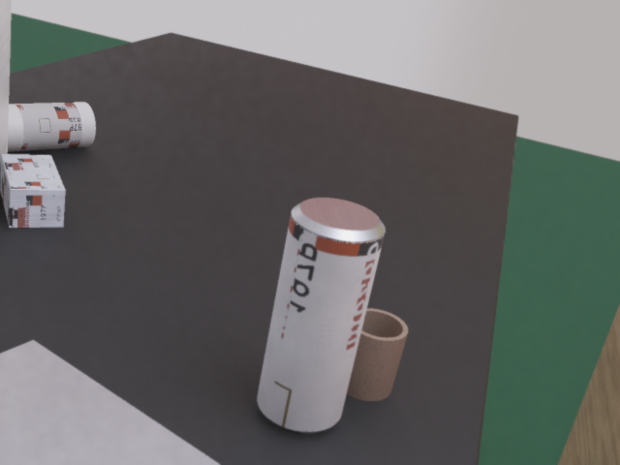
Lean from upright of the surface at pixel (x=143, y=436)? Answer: 90 deg
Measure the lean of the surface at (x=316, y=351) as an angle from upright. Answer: 0 deg
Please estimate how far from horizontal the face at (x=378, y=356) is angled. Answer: 89 deg
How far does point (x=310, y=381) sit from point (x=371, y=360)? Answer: 6.3cm
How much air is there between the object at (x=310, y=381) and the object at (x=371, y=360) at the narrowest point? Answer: 1.3cm
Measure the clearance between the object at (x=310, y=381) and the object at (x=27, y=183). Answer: 26.1cm
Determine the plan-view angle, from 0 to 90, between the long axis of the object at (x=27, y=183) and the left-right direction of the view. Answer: 65 deg
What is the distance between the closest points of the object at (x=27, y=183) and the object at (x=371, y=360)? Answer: 27.7cm
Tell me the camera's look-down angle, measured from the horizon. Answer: 23 deg
